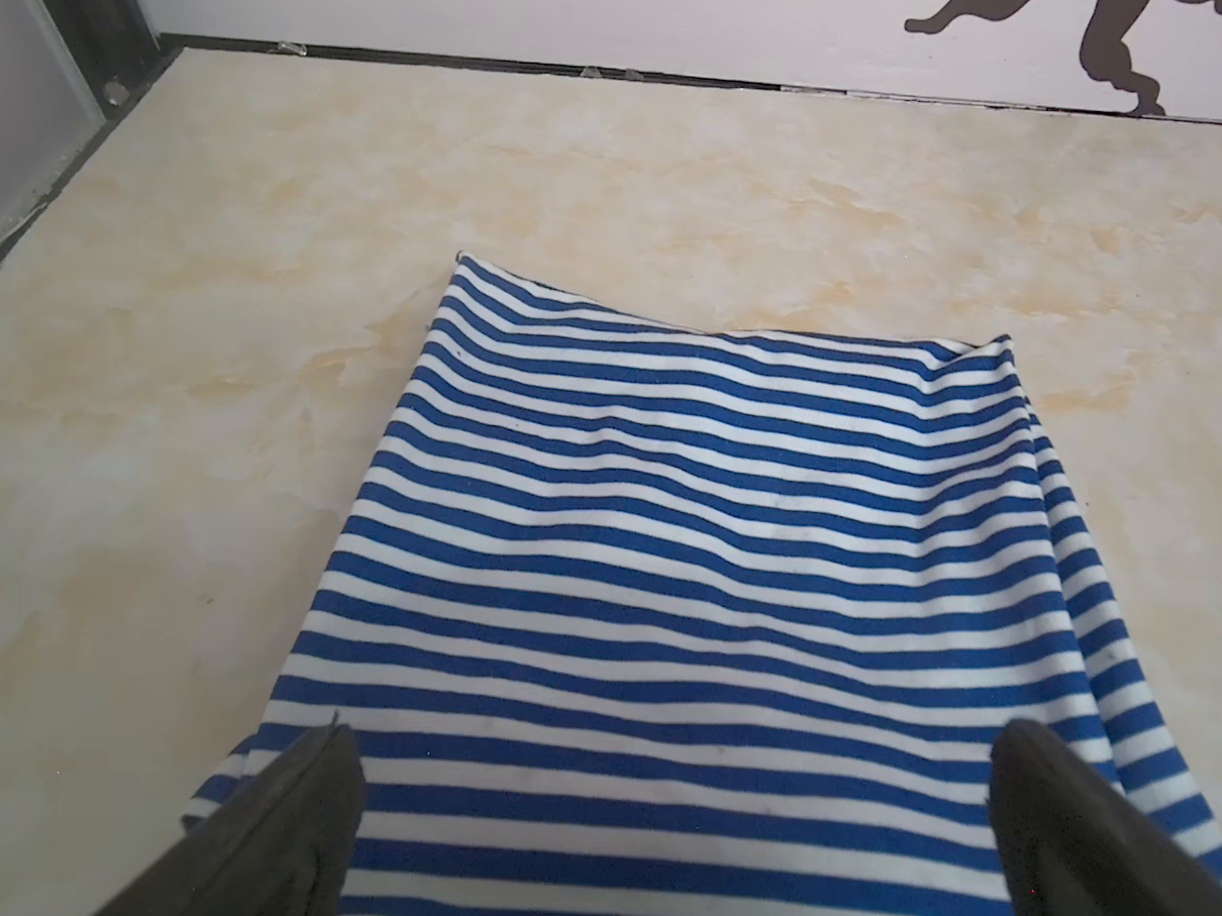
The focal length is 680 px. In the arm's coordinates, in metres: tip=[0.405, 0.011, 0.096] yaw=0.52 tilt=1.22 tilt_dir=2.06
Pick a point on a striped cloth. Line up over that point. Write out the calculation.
Striped cloth: pixel (707, 587)
Going straight down, the gripper lands at: (634, 885)
Error right in the picture ≈ 0.019 m
Error up in the picture ≈ 0.066 m
Picture right, in the arm's axes = (cos(yaw), sin(yaw)) = (cos(0.52), sin(0.52)) = (0.868, 0.497)
Picture up, in the arm's axes = (-sin(yaw), cos(yaw)) = (-0.497, 0.868)
Move = error right × picture right + error up × picture up = 0.019 × (0.868, 0.497) + 0.066 × (-0.497, 0.868) = (-0.016, 0.067) m
New position = tip + move = (0.405, 0.011) + (-0.016, 0.067) = (0.389, 0.078) m
Length of the move = √((-0.016)² + 0.067²) = 0.069 m
Lined up to begin with (within 0.02 m)? 0.069 ≥ 0.02, so no
